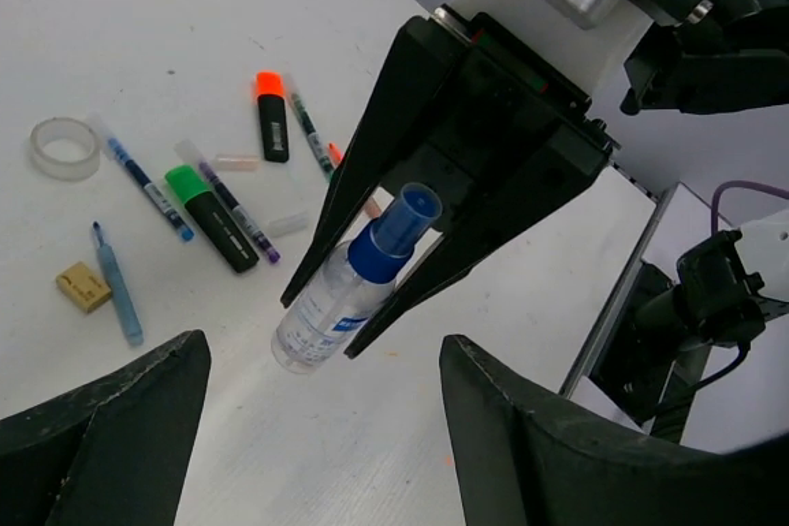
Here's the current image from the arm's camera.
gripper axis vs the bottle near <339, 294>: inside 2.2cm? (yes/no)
No

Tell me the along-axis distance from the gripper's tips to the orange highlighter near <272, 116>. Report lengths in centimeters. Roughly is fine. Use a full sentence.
Counting only the direction the gripper points, the orange highlighter near <272, 116> is ahead of the jaw tips by 37cm.

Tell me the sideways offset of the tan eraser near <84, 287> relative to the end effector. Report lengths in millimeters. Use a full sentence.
Lining my fingers up with the tan eraser near <84, 287> takes a sideways move of 179mm left.

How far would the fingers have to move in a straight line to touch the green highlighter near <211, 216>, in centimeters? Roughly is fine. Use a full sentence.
The Euclidean distance from the gripper fingertips to the green highlighter near <211, 216> is 32cm.

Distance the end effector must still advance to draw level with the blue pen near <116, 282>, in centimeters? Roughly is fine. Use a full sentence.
Moving straight along its axis, the tool tip reaches the level of the blue pen near <116, 282> after 17cm.

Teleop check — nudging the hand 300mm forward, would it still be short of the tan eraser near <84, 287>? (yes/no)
No

